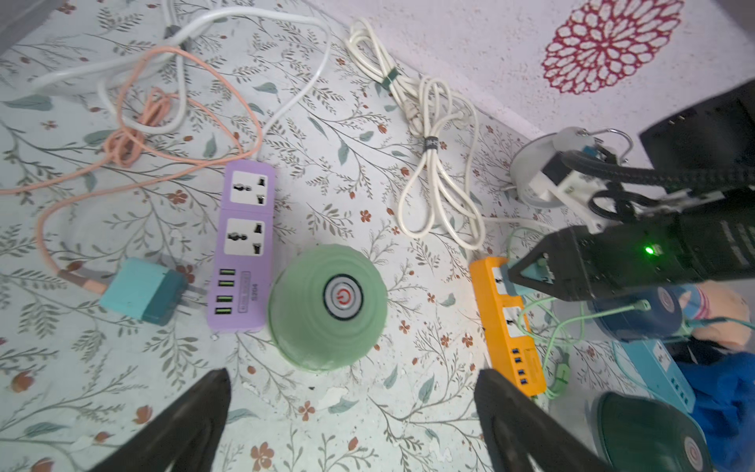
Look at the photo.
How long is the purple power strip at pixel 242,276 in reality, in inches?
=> approximately 6.1 inches
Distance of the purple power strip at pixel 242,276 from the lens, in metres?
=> approximately 0.234 metres
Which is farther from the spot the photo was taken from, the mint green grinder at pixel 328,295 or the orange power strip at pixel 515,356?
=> the orange power strip
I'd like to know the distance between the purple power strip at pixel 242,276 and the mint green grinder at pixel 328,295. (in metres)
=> approximately 0.103 metres
